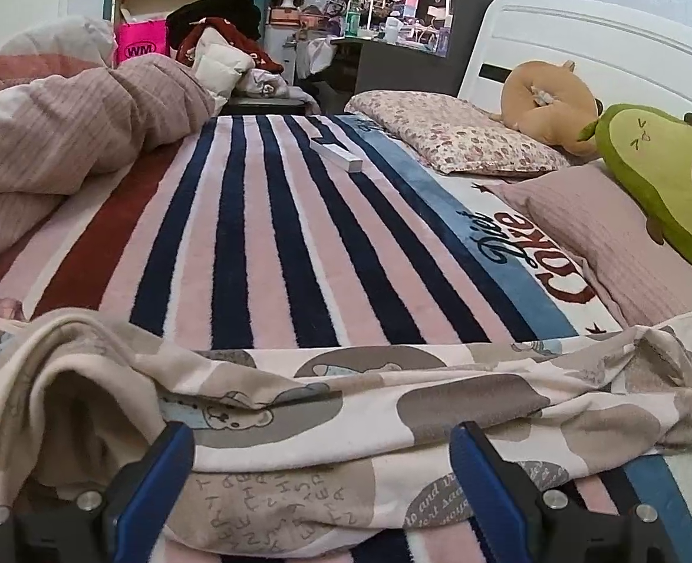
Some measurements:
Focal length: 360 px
I need to know: is the spot at 365,89 nearer the camera than the spot at 458,556 is?
Answer: Nope.
I need to know: is the spot at 451,333 nearer the camera than the spot at 415,516 is?
Answer: Nope.
I need to know: is the spot at 522,385 nearer the camera than the spot at 352,280 is?
Answer: Yep.
Measure the straight-line distance from the spot at 352,280 to the spot at 458,556.
Answer: It comes to 10.2 in.
Give the depth of the spot at 562,172 relative to the camera.
Answer: Maybe 22.4 in.
